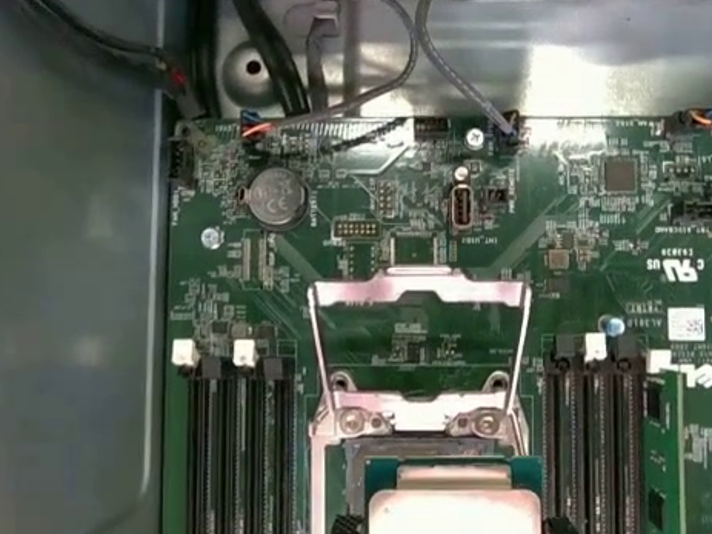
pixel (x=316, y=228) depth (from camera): 221 mm
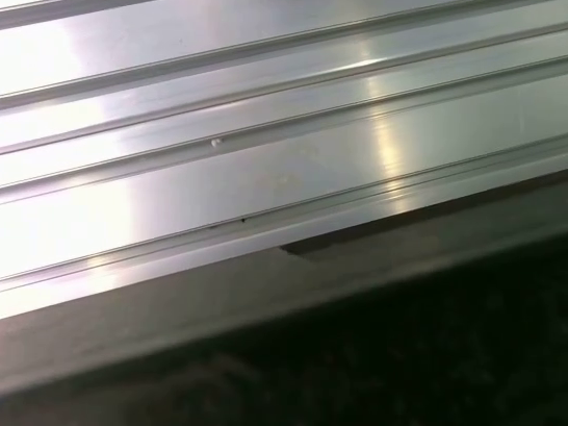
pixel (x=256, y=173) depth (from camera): 199 mm
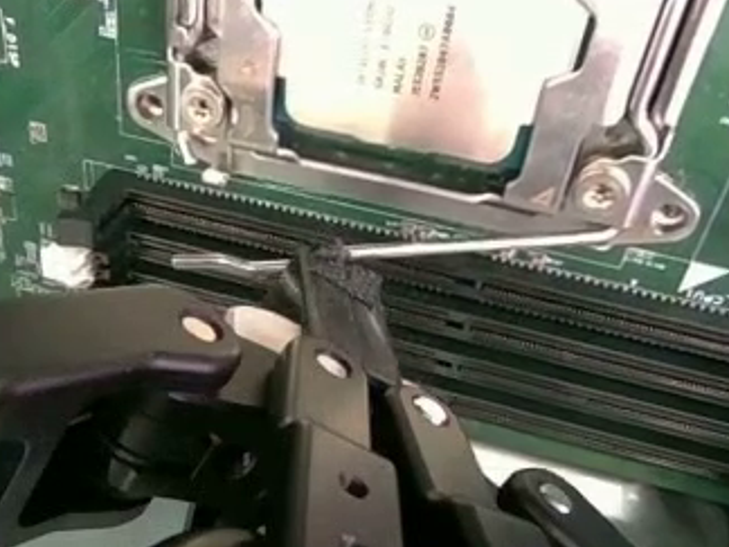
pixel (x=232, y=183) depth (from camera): 173 mm
